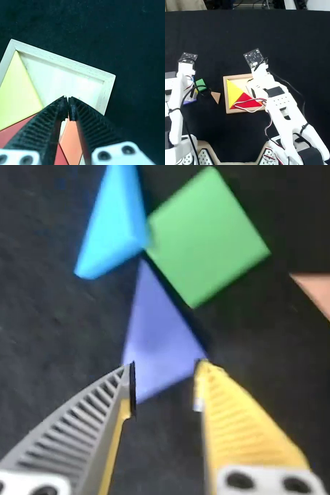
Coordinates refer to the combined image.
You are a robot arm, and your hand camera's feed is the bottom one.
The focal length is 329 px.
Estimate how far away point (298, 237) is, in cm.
12.8
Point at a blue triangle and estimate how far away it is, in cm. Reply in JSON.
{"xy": [111, 221], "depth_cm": 11.4}
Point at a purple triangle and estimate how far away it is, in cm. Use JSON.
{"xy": [159, 336], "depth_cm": 13.3}
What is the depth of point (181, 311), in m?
0.139
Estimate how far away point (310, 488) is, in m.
0.071
